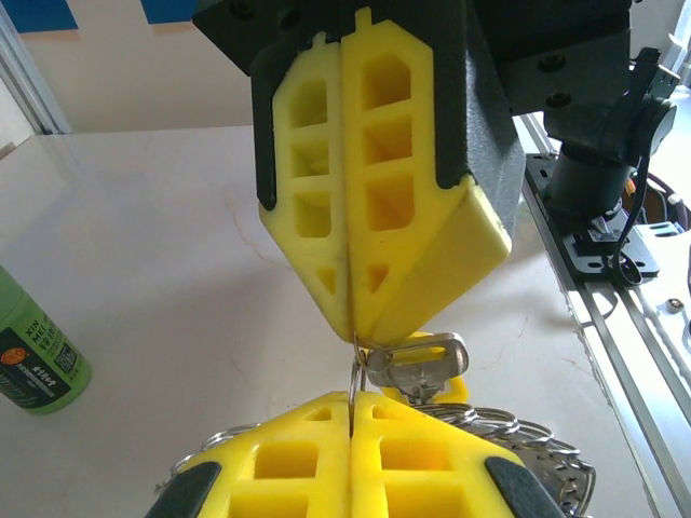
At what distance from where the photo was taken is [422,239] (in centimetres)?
7.8

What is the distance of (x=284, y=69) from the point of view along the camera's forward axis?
95 mm

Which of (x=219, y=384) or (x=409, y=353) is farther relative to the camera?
(x=219, y=384)

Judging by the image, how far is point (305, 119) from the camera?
0.319ft

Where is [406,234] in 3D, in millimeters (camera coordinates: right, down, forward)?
(11, -4, 80)

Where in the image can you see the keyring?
[355, 378]

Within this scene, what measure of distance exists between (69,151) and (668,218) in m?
0.763

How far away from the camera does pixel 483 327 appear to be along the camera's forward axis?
1.079 ft

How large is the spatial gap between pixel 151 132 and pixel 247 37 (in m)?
0.606

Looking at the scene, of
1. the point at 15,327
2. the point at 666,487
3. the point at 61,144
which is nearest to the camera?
the point at 666,487

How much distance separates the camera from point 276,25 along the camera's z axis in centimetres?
10.1

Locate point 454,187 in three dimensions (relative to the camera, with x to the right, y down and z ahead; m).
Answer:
(0.019, -0.012, 0.075)

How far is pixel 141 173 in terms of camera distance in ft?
1.813

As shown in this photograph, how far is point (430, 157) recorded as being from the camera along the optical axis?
0.077m

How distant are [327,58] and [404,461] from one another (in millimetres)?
79

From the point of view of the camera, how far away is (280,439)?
72 mm

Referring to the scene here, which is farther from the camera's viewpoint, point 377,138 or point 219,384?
point 219,384

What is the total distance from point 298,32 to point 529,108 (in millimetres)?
72
